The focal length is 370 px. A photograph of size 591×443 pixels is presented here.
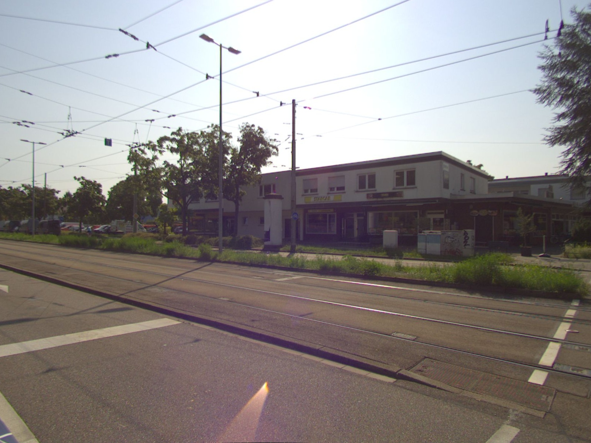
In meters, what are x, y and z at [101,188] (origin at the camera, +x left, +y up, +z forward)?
(29.86, 4.88, 54.56)

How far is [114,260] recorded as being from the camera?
18.0 meters

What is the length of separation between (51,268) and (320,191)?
77.6 feet

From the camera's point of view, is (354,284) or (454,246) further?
(454,246)

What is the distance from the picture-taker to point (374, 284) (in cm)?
1105

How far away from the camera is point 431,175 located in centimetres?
2785

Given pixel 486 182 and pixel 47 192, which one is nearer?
pixel 486 182

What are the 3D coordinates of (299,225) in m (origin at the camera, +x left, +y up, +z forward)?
(-0.36, -0.37, 37.66)

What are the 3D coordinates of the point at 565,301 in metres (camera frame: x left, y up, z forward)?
(-5.94, -1.71, 8.65)

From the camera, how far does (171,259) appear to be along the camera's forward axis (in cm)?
1827

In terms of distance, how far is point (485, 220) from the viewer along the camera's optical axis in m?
28.6

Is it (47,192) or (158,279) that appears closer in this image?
(158,279)

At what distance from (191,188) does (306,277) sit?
29436 mm

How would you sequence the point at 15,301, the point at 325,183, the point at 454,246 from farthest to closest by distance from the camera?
1. the point at 325,183
2. the point at 454,246
3. the point at 15,301

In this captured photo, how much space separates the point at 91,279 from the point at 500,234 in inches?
1090

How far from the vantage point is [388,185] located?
29902mm

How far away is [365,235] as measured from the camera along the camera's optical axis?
1307 inches

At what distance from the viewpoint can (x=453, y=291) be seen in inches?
382

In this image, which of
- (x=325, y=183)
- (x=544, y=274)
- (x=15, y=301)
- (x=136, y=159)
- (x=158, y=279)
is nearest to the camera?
(x=15, y=301)

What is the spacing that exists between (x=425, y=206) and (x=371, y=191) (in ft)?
14.0

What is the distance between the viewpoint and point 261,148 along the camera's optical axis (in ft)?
105

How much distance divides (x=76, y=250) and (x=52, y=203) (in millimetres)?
48933

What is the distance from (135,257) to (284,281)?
12.1 m
